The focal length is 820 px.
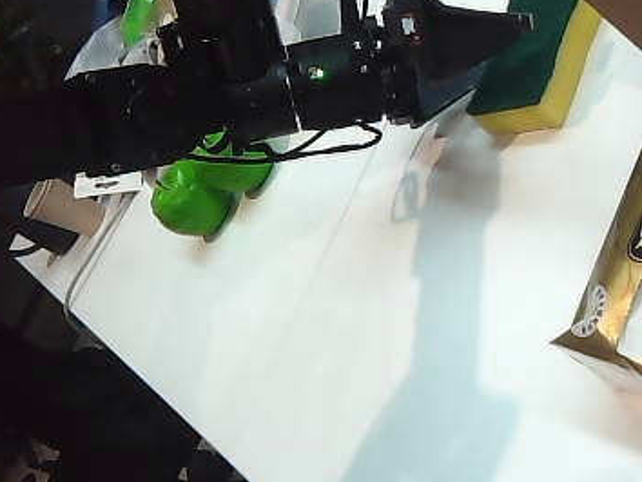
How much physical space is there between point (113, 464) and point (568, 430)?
1.612 m

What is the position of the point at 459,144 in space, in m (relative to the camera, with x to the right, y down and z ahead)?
(0.103, -0.073, 0.613)

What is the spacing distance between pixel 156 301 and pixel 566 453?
693 millimetres

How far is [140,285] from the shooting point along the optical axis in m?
1.090

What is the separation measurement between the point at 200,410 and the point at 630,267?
1.734ft

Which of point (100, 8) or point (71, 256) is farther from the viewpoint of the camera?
point (100, 8)

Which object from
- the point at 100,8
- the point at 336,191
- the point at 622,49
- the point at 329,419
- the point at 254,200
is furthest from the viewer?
the point at 100,8

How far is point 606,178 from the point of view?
46.5 cm

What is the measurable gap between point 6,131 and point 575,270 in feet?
1.041

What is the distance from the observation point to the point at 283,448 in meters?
0.628

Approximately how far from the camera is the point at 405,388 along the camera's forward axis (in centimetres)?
53.7

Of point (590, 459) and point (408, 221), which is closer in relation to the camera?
point (590, 459)

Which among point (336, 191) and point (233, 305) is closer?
point (336, 191)

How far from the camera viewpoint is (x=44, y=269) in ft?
5.272

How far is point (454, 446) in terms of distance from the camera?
1.547ft

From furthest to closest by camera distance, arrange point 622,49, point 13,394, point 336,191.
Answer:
point 13,394 → point 336,191 → point 622,49

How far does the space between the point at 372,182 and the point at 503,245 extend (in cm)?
20.1

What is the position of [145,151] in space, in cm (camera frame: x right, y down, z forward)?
(-10.0, -5.1, 49.9)

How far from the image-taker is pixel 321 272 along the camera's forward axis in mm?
701

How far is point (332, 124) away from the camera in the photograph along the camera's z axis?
0.553 meters

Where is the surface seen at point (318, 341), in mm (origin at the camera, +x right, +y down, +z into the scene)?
(-2, 80, 656)

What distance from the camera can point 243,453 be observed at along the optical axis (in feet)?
2.219

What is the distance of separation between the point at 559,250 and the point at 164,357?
21.82 inches
